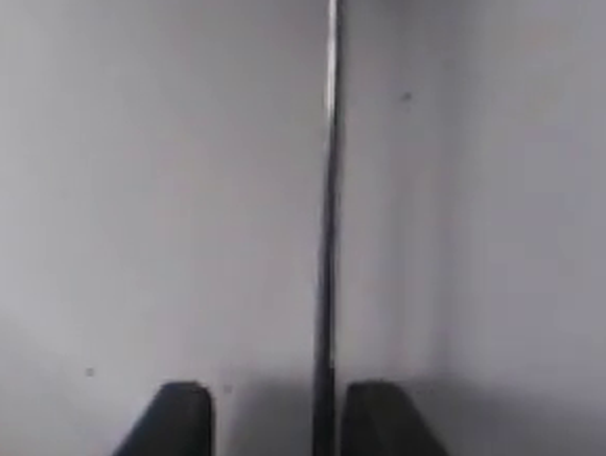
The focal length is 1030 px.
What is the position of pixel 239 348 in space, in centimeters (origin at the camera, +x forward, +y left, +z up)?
(12.2, 0.8, -1.4)

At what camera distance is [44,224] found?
4.83 inches

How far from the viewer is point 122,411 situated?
0.13 metres

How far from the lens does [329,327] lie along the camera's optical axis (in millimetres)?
118

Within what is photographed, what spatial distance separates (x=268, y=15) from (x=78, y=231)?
0.03 metres

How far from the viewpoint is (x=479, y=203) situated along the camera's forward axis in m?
0.11

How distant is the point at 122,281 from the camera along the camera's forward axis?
0.12 m

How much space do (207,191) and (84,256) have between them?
1.7 centimetres

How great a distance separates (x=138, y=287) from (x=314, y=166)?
26 millimetres

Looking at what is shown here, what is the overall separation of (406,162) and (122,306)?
0.125ft

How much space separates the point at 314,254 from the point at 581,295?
3.0cm

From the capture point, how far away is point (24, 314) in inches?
4.95

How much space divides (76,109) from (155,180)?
12mm

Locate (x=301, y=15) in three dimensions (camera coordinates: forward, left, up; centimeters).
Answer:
(11.2, 0.0, 2.3)

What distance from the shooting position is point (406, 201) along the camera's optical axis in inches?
4.53

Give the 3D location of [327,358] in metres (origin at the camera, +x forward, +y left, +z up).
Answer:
(0.119, -0.003, -0.015)

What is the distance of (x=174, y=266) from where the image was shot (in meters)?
0.12

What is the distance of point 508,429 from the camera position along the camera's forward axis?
0.12 m
